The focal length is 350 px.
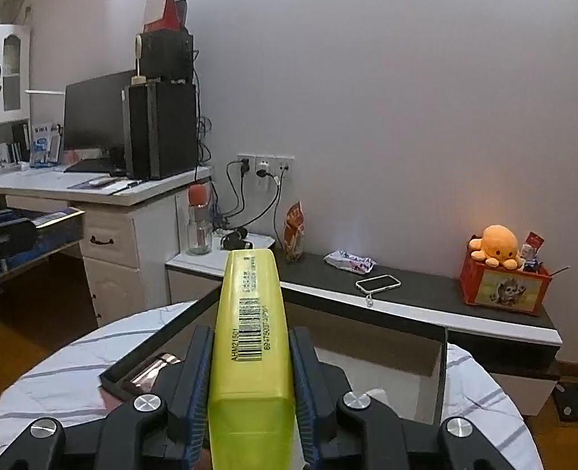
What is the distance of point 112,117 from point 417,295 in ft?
4.793

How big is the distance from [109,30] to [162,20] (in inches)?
24.71

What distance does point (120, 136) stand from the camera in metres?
1.371

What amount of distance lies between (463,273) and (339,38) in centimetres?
100.9

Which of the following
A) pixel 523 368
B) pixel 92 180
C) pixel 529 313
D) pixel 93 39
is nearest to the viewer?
pixel 523 368

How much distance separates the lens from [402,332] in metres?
0.373

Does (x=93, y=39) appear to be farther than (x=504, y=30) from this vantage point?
Yes

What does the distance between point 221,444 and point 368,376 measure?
1.002 ft

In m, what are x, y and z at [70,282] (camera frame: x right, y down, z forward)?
(-1.351, 0.288, 1.848)

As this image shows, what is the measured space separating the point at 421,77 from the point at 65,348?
4.264 ft

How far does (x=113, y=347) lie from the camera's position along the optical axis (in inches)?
14.38

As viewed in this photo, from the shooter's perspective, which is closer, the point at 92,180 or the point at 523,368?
the point at 523,368

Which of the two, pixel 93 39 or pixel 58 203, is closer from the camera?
pixel 58 203

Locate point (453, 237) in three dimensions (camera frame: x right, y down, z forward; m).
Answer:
(0.648, 0.003, 1.263)

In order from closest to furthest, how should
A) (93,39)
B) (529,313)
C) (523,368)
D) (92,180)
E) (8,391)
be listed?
(8,391) → (523,368) → (529,313) → (92,180) → (93,39)

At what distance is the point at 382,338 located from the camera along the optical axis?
38.2cm

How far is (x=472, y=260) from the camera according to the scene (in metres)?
1.130

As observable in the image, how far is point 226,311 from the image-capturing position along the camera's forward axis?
0.114 meters

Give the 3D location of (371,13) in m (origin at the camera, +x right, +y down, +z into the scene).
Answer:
(0.330, -0.824, 1.086)

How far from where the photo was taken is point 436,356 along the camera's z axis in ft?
1.154

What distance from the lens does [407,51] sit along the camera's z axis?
3.603 feet

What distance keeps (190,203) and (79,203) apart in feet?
1.350

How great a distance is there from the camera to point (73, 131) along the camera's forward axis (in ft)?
4.784
